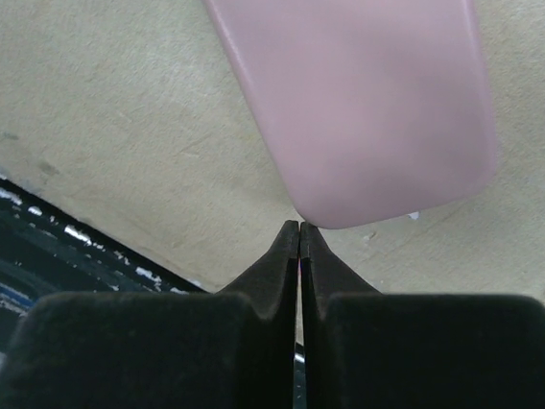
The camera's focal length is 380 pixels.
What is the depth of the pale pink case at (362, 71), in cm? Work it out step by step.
Actual span ≈ 7.7 cm
Edge pixels: (244, 94), (480, 50)
Span in pixels = sqrt((480 - 244)^2 + (94 - 50)^2) = 240 px
Depth = focal length * actual span / span in pixels = 380 * 7.7 / 240 = 12.2 cm
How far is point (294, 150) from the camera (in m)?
0.132
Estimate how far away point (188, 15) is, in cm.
13.3
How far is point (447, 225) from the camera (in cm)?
16.0
